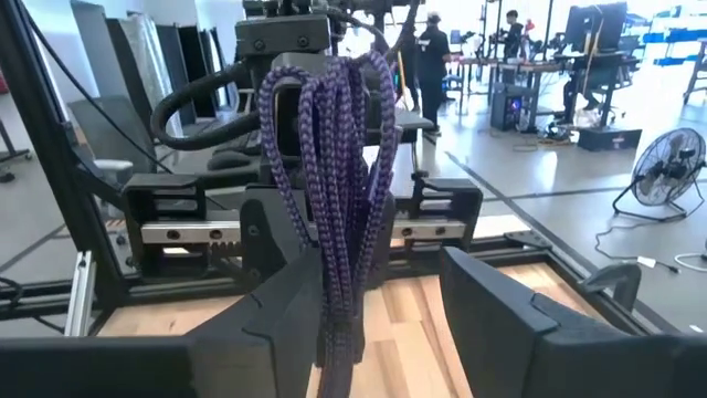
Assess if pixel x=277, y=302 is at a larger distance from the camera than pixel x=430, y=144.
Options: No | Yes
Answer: No
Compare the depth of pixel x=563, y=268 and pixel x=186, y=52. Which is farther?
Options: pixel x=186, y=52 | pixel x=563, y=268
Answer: pixel x=186, y=52
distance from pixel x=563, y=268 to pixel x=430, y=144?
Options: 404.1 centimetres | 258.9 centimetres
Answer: 404.1 centimetres
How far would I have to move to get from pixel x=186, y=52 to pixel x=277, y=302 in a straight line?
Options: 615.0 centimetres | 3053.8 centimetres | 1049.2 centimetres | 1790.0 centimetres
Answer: 615.0 centimetres
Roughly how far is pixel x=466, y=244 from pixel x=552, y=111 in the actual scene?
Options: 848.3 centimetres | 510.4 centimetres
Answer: 510.4 centimetres
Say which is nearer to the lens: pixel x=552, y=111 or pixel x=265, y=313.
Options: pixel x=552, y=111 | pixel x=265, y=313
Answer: pixel x=265, y=313
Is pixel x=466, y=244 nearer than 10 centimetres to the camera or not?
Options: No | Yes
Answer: No
